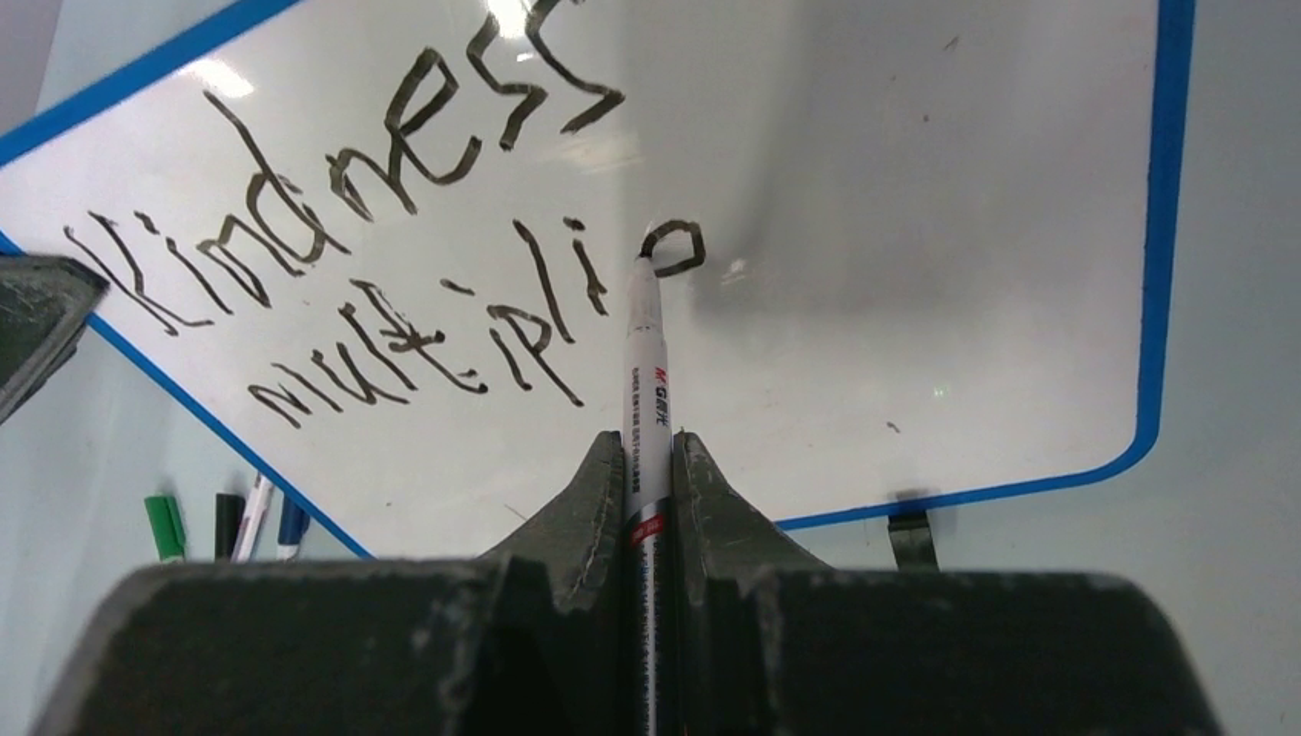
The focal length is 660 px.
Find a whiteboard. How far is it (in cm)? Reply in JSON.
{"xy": [905, 157], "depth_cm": 14.6}
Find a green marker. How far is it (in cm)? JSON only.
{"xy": [160, 505], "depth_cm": 39.0}
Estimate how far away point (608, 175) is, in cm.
15.7
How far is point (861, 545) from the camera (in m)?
0.245
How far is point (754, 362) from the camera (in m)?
0.190
